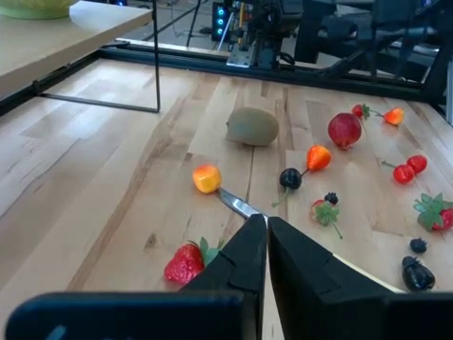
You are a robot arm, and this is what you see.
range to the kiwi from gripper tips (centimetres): 31.8
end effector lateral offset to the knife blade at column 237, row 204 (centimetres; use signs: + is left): 1.2
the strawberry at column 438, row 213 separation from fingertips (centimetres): 29.2
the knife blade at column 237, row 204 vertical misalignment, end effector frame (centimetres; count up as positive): -8.6
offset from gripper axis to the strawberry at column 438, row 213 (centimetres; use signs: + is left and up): (-19.9, -9.3)
